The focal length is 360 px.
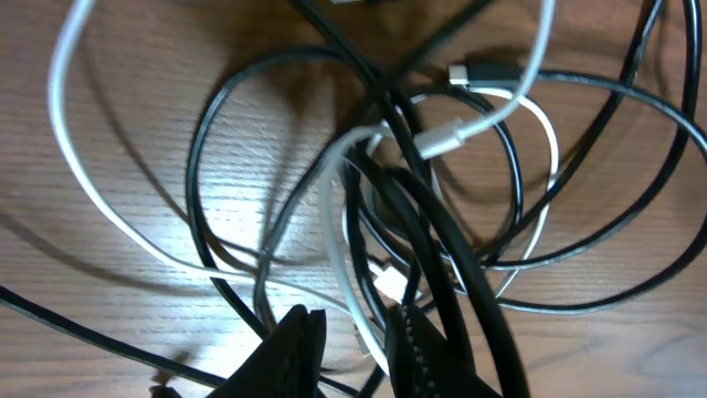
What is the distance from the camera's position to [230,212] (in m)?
0.15

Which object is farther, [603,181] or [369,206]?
[603,181]

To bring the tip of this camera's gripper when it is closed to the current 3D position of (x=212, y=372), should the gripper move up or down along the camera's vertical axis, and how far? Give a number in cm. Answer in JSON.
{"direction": "down", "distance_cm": 5.5}

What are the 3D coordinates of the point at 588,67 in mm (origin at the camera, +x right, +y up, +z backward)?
(102, 58, -157)

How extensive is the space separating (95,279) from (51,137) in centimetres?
6.0

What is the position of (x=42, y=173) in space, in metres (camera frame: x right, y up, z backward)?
(-0.111, 0.009, -0.126)

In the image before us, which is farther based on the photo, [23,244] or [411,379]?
[23,244]

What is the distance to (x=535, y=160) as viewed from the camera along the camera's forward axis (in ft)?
0.56

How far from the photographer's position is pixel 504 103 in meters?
0.15

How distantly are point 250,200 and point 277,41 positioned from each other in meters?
0.06

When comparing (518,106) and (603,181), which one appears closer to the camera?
(518,106)

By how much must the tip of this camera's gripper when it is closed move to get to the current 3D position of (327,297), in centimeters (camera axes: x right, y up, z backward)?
(-1.3, -1.5, -8.3)

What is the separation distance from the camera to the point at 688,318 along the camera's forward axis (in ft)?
0.88

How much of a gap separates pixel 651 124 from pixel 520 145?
7.4cm

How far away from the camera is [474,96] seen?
5.83 inches

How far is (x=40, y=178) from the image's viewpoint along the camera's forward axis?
0.13 metres

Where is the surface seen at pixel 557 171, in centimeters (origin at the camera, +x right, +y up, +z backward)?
(10.0, 1.4, -17.8)

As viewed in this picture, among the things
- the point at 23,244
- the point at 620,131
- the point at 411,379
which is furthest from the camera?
the point at 620,131

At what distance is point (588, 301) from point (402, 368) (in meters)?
0.20

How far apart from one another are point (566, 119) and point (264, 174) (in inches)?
5.46

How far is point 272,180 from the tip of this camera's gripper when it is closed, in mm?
74

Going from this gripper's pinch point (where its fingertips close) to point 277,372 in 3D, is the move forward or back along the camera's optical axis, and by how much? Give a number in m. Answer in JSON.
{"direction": "back", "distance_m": 0.032}

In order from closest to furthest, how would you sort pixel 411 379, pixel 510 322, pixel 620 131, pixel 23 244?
pixel 411 379, pixel 23 244, pixel 620 131, pixel 510 322

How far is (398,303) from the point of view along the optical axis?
188mm

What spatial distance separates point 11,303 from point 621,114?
27.8 centimetres

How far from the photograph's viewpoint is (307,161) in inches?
5.76

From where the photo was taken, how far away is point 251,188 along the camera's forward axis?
146 millimetres
